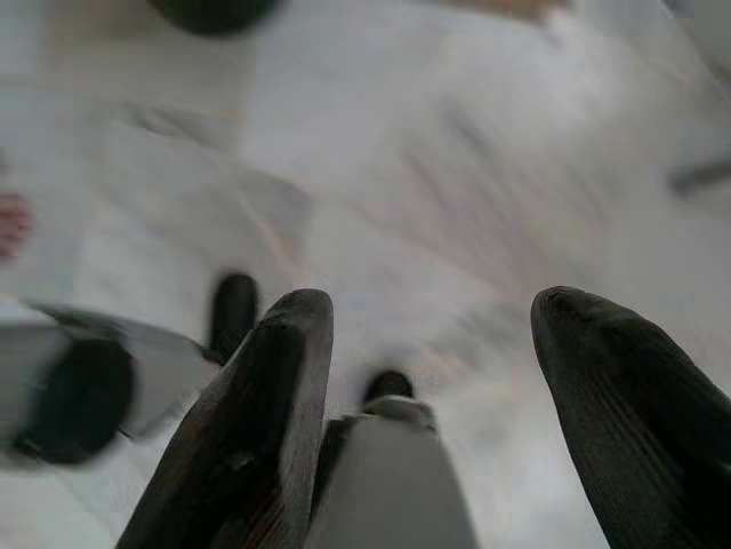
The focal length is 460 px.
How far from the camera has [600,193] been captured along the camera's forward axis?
638 millimetres

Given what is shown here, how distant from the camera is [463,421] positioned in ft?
2.081

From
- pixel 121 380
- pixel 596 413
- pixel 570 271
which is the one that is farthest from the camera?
pixel 570 271

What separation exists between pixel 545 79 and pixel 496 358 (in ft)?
1.291

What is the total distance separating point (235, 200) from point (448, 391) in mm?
400

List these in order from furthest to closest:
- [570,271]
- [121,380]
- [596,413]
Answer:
[570,271] > [121,380] > [596,413]

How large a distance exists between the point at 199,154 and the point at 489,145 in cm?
41.8

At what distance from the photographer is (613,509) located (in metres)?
0.068

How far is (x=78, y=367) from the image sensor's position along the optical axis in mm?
295

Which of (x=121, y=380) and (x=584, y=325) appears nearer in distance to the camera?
(x=584, y=325)

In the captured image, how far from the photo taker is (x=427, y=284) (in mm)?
640

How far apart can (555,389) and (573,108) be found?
2.157 feet

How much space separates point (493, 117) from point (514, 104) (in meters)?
0.034

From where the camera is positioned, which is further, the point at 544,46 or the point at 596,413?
the point at 544,46

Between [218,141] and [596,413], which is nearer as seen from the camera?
[596,413]

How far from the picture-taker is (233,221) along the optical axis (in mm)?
656

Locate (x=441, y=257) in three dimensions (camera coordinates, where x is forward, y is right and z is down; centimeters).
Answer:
(64.0, 10.5, -1.5)

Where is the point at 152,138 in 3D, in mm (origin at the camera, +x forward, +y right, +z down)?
(709, -328, -200)

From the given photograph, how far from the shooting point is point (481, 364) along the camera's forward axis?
63.5cm

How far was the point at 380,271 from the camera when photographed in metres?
0.643

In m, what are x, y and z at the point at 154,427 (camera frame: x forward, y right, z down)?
(0.366, -0.167, 0.126)

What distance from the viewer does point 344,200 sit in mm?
648

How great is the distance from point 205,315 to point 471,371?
38.1 centimetres
